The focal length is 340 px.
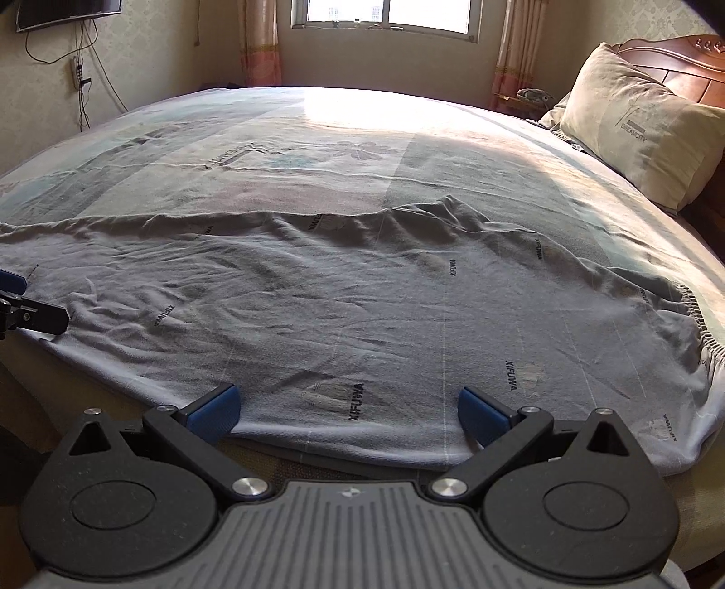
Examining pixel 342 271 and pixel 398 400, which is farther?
pixel 342 271

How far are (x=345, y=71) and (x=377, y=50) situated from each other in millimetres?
290

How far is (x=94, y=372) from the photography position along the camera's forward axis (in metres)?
0.14

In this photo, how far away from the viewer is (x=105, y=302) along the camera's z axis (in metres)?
0.18

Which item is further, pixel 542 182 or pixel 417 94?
pixel 417 94

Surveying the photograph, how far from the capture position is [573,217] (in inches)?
13.13

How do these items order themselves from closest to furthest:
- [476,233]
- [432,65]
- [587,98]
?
[476,233] → [587,98] → [432,65]

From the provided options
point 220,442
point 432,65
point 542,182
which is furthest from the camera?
point 432,65

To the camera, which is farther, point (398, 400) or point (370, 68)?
point (370, 68)

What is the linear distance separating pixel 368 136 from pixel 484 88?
6.966 feet

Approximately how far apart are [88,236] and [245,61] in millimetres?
2637

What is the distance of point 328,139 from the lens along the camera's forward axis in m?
0.48

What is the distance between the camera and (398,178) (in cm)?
36.3

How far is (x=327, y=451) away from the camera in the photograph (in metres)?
0.13

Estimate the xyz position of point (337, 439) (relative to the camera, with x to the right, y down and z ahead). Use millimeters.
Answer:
(-6, 52, 131)

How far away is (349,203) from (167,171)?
0.26 metres

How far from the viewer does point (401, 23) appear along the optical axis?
1771 millimetres

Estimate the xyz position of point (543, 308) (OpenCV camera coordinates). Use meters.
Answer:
(0.128, -0.002, 0.199)

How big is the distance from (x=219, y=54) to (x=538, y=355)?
3027 millimetres

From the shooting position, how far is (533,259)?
23.7 centimetres

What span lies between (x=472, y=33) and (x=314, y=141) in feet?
7.60

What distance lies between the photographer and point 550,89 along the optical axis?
66.44 inches

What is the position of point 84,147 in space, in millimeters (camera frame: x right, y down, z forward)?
(-684, -422, 582)
